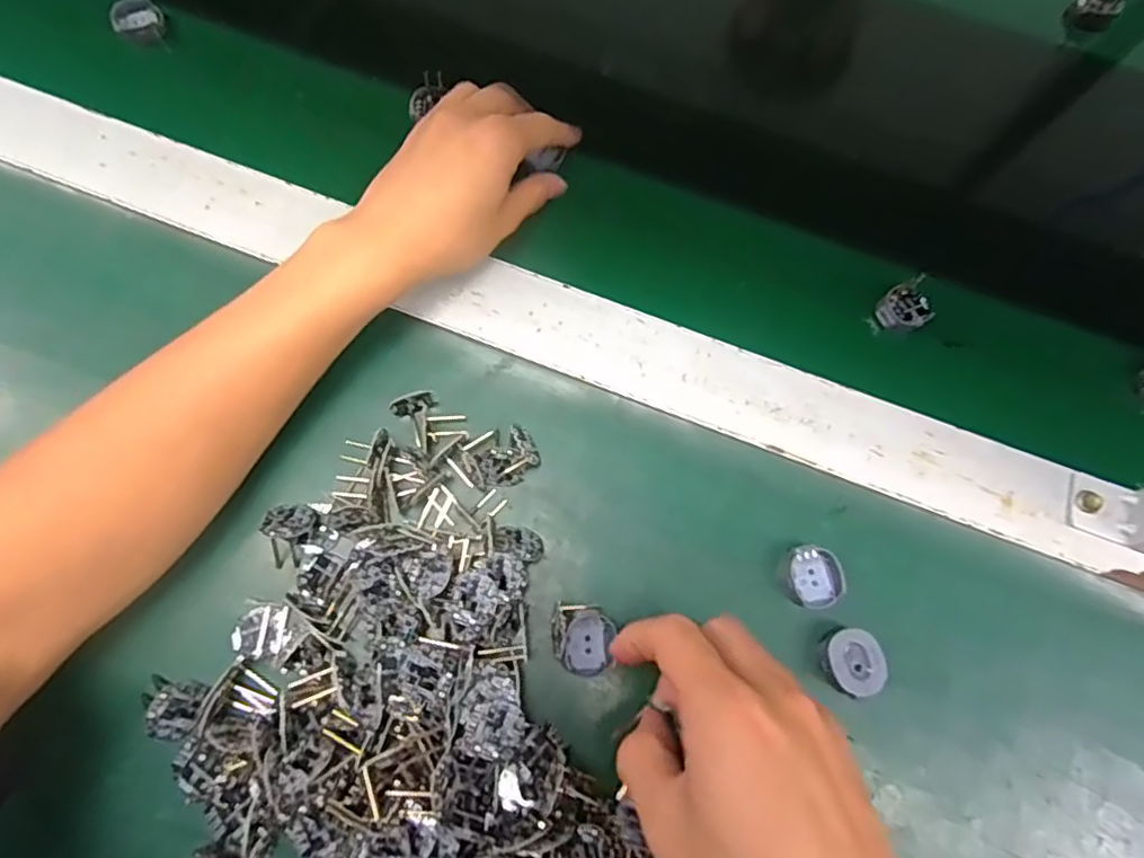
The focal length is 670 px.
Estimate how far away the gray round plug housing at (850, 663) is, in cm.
31.1
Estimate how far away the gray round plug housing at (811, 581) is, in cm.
32.7
